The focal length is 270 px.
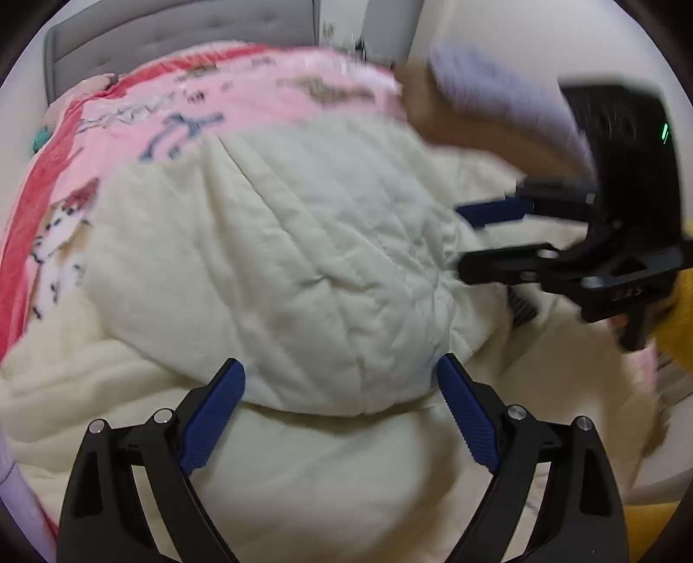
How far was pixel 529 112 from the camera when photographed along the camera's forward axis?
300 millimetres

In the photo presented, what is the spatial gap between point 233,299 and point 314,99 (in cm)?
48.7

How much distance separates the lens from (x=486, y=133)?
346 mm

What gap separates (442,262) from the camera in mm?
135

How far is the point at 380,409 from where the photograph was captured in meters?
0.11

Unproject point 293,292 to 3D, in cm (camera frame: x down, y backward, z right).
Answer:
(0.0, -10.4, -1.9)

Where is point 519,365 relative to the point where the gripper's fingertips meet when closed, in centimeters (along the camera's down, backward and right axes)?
(1.9, -2.7, 12.8)

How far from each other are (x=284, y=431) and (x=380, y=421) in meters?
0.05

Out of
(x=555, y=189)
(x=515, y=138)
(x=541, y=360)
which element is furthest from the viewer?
(x=515, y=138)

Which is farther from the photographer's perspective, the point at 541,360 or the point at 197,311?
the point at 541,360

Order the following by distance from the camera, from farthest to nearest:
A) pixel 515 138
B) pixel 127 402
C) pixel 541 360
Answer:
pixel 515 138 > pixel 541 360 > pixel 127 402

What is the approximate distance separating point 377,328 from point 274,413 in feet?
0.21

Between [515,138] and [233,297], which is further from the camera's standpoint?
[515,138]

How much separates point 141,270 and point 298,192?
94mm

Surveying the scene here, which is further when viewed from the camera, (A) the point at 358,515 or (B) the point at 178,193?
(B) the point at 178,193

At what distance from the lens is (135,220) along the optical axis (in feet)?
0.41

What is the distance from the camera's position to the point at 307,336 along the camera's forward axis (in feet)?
0.34

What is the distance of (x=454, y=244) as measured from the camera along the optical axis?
0.462ft

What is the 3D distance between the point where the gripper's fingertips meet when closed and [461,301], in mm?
71

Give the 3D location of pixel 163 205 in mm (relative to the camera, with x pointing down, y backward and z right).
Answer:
(-53, -133, -111)

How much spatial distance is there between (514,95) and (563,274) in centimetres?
44.7

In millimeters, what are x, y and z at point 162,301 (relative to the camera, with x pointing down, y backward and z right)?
(5, -112, -91)

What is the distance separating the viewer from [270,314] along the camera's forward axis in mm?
107

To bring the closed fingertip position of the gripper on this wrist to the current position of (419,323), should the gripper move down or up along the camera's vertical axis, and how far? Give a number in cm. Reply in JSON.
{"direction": "up", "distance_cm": 2.1}

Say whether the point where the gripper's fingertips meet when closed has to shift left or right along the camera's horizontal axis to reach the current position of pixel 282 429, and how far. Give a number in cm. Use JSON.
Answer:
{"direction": "left", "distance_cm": 2.9}

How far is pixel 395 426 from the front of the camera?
0.12 metres

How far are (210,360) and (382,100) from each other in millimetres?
610
